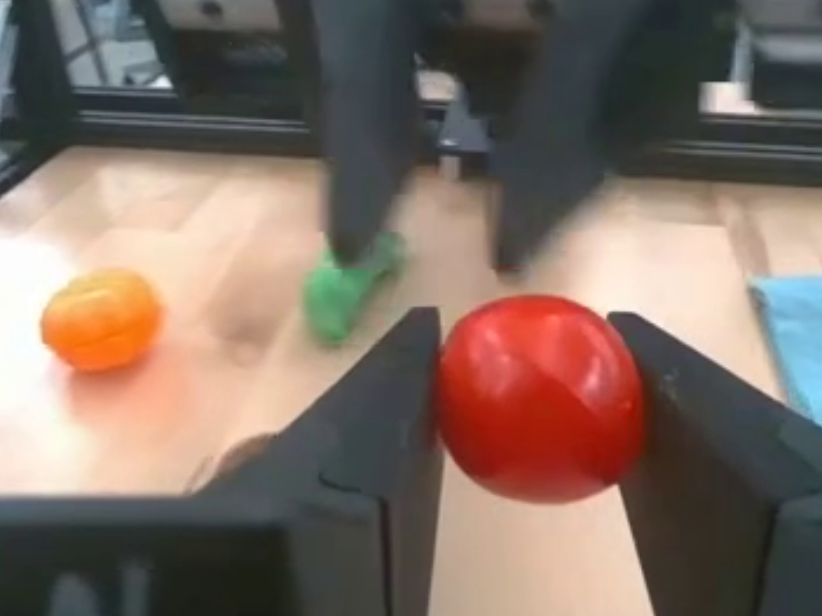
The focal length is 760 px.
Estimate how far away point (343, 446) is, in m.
0.068
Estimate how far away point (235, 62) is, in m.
0.191
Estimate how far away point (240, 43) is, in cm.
18.8
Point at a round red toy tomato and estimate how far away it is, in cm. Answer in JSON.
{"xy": [539, 397], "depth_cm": 8.5}
